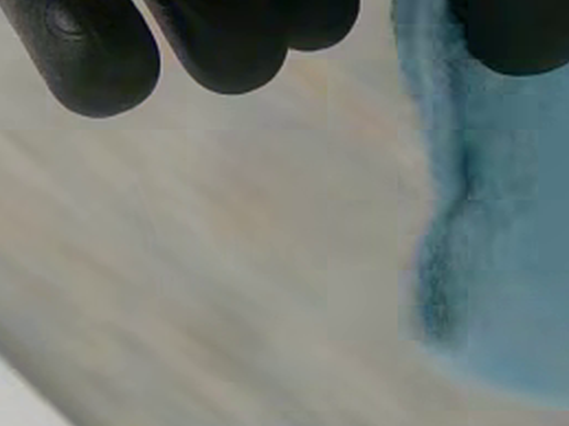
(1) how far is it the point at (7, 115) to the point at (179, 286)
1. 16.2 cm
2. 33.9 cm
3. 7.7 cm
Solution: 1
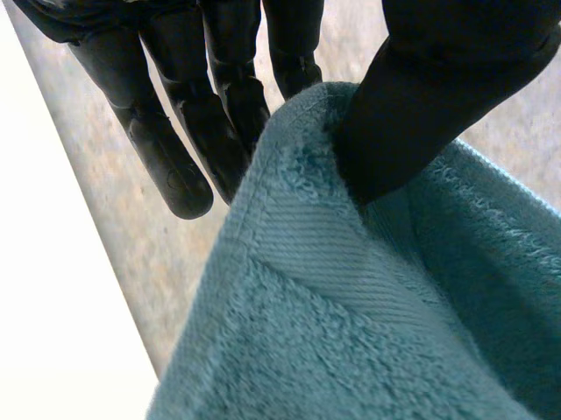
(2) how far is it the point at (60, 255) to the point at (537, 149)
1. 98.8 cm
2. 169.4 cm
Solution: 1
